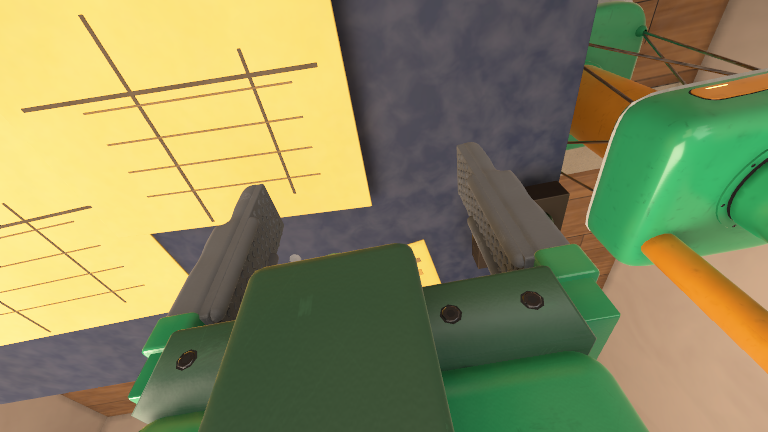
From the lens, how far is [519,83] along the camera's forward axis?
1.570 feet

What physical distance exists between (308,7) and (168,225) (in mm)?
464

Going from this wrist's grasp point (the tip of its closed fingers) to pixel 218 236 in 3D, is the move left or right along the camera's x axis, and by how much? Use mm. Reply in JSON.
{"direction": "left", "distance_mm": 55}

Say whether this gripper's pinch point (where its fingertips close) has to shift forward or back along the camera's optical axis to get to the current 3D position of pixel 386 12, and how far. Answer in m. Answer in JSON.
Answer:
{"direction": "forward", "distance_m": 0.249}

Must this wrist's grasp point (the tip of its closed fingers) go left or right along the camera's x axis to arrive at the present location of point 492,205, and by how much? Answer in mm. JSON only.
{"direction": "right", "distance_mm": 48}

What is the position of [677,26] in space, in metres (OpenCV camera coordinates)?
(1.062, -0.686, 1.111)

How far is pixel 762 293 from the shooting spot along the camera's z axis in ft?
3.744

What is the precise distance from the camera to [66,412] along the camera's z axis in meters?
2.393

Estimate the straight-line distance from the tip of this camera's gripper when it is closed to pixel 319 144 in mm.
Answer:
353

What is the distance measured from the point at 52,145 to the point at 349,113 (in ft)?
1.511

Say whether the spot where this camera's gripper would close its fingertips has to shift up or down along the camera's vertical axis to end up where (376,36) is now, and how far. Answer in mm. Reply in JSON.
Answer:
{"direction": "up", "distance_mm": 233}

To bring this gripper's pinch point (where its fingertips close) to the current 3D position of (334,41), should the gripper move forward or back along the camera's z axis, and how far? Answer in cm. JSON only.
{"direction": "forward", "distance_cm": 23.7}

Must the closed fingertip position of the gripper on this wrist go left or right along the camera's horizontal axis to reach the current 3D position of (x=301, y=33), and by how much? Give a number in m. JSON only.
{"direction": "left", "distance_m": 0.094}

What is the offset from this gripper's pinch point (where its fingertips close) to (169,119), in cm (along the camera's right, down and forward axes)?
(-30.5, -12.7, 29.4)

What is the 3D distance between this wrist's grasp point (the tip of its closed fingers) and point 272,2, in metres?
0.341

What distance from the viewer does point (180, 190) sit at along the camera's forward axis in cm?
53.0

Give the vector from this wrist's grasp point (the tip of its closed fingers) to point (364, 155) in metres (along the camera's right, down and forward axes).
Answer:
(-0.024, -0.090, 0.376)

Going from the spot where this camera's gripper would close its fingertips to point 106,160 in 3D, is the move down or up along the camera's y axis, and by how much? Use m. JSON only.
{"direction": "up", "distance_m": 0.074}

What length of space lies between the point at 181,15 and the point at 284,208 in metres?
0.304

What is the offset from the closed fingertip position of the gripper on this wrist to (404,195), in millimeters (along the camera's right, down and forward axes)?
(50, -25, 436)
